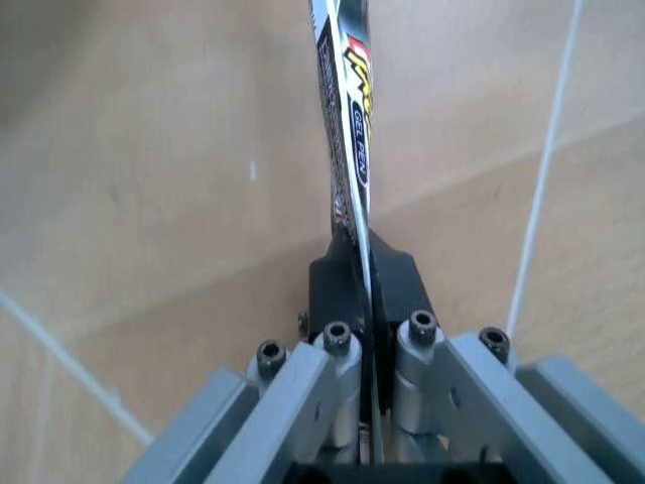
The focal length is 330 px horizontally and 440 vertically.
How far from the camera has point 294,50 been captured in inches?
10.29

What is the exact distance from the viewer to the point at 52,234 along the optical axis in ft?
0.72

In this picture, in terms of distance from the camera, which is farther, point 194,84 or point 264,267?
point 194,84

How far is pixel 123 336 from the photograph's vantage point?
185 mm

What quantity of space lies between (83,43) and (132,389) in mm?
261

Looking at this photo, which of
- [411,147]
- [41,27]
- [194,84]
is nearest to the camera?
[411,147]

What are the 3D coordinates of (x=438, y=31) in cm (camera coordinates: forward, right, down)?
(25.2, 9.3, -12.4)

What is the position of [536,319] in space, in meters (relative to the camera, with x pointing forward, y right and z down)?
(0.163, 0.110, 0.028)

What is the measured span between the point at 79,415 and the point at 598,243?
285 millimetres

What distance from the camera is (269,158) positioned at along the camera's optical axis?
22.2cm

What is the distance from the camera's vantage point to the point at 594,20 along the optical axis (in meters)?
0.24

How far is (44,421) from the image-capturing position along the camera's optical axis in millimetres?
172

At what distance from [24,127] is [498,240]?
0.35 meters

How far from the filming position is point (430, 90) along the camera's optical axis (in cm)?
23.0

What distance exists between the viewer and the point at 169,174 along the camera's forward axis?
226 millimetres

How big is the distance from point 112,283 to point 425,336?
19.0cm

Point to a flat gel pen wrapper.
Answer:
[348, 121]

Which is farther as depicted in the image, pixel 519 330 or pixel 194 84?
pixel 194 84
